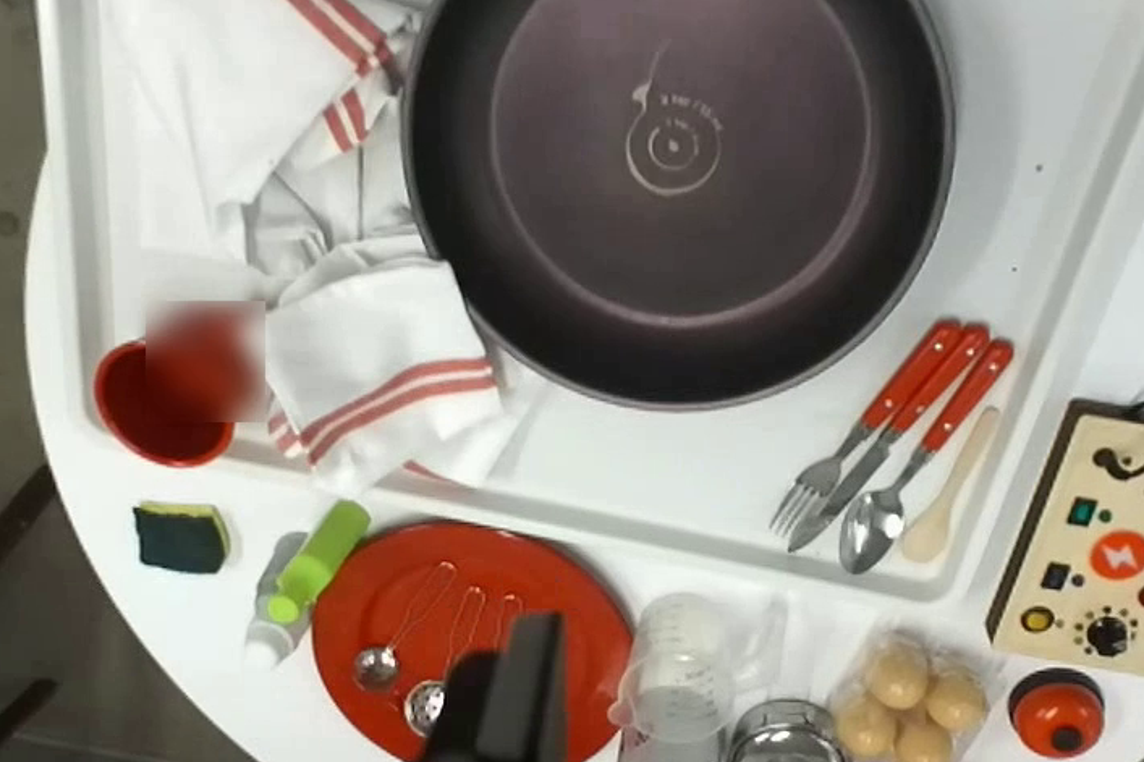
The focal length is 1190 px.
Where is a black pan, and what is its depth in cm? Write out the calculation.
Location: (675, 261)
Endpoints: (405, 172), (947, 172)
Size in pixels = 947 − 405 = 542 px
Physical size ≈ 31.2 cm
Depth = focal length × physical size ÷ size in pixels = 1190 × 31.2 ÷ 542 = 68.5 cm
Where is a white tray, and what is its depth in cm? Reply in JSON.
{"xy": [1031, 130], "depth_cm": 69.4}
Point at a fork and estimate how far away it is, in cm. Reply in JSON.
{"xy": [894, 389], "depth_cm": 78.0}
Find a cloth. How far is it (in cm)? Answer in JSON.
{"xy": [384, 358], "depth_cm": 73.7}
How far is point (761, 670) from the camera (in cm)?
91.9
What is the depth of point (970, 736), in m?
0.88
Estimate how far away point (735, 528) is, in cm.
85.5
